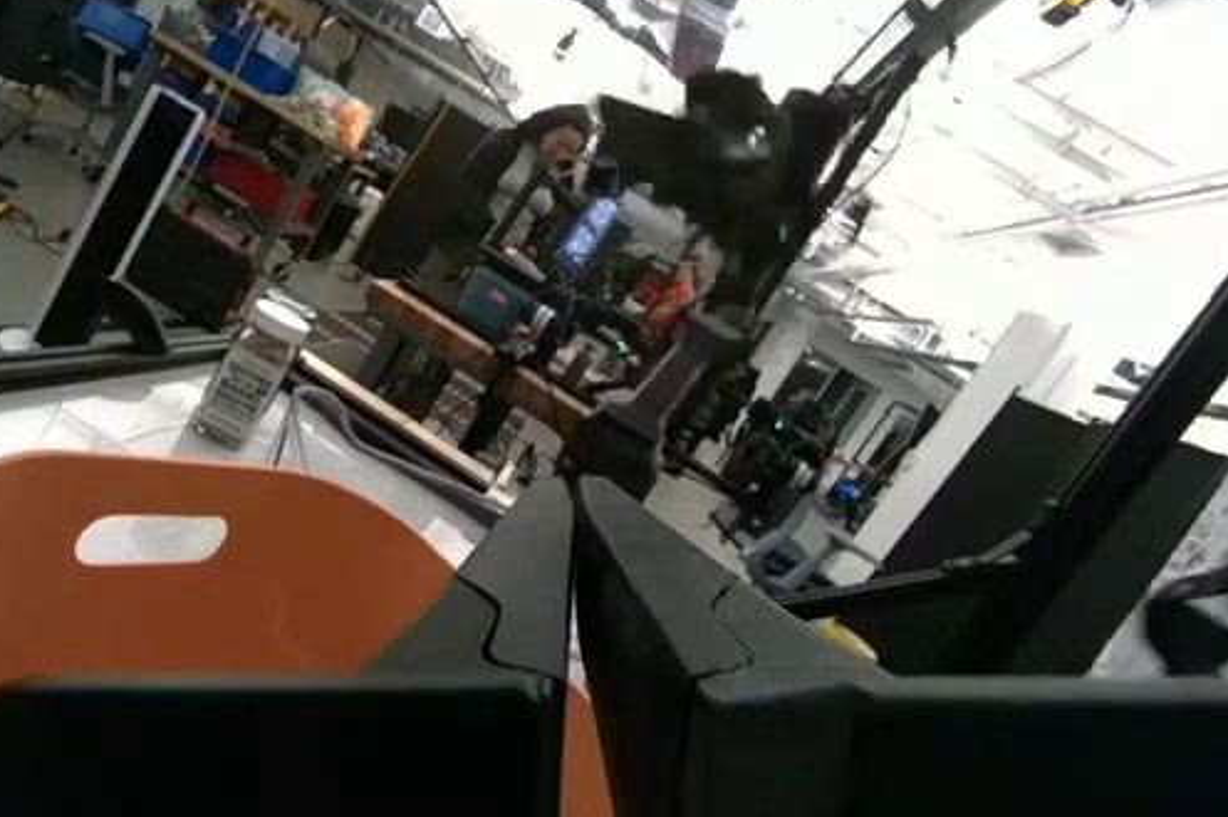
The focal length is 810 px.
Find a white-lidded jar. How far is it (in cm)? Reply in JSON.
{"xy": [241, 392], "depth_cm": 64.4}
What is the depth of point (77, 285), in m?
2.472
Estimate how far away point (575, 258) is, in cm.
331.5
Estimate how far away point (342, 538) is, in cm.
32.1
